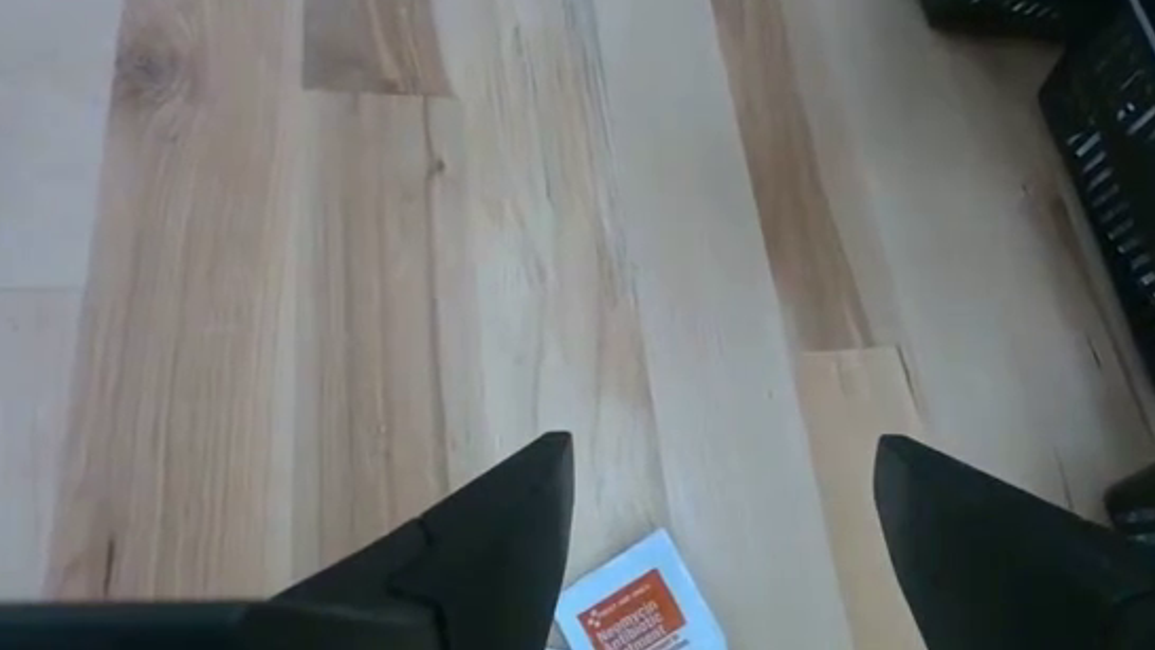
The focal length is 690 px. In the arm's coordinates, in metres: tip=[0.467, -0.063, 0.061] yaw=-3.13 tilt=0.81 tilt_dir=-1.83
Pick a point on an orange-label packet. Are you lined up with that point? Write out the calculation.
Orange-label packet: at (633, 615)
Going straight down, the gripper lands at: (626, 524)
Offset right in the image: about 0.003 m
Offset up in the image: about -0.021 m
Image right, in the arm's axes = (cos(yaw), sin(yaw)) = (cos(-3.13), sin(-3.13)) = (-1.000, -0.012)
Image up, in the arm's axes = (-sin(yaw), cos(yaw)) = (0.012, -1.000)
Move = offset right * image right + offset up * image up = 0.003 * (-1.000, -0.012) + (-0.021) * (0.012, -1.000) = (-0.003, 0.021) m
Target = tip + move = (0.467, -0.063) + (-0.003, 0.021) = (0.464, -0.042) m
Distance to move = sqrt((-0.003)^2 + 0.021^2) = 0.021 m
Lined up (within 0.02 m)? 0.021 >= 0.02, so no
